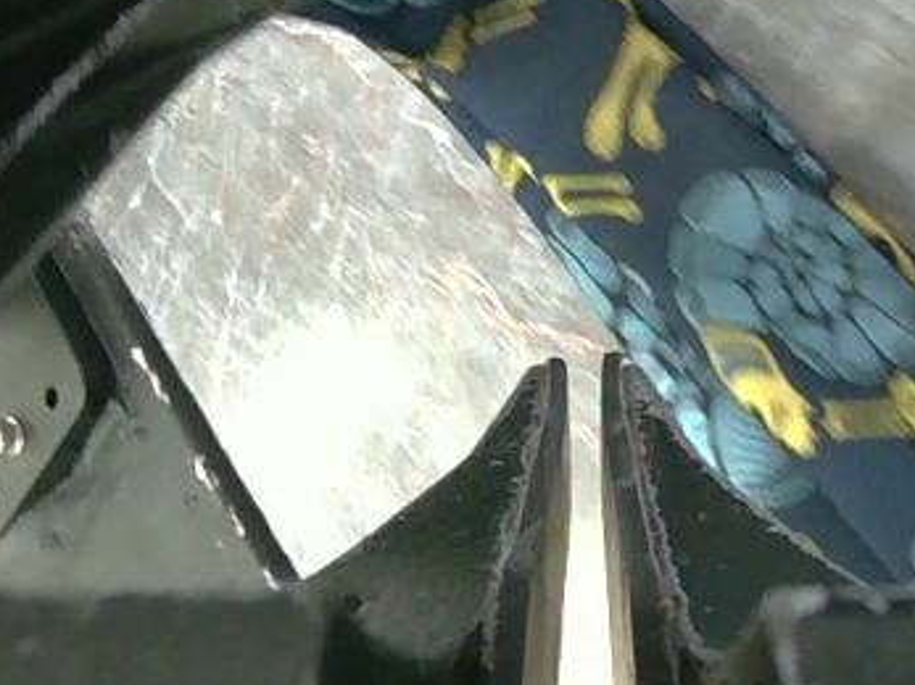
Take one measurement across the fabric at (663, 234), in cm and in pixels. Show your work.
Real size ≈ 4.3 cm
Opposite edges: (594, 304), (779, 119)
Size in the image = sqrt((779 - 594)^2 + (304 - 119)^2) = 262 px
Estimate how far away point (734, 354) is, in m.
0.177
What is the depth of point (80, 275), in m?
0.295
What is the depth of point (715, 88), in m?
0.190
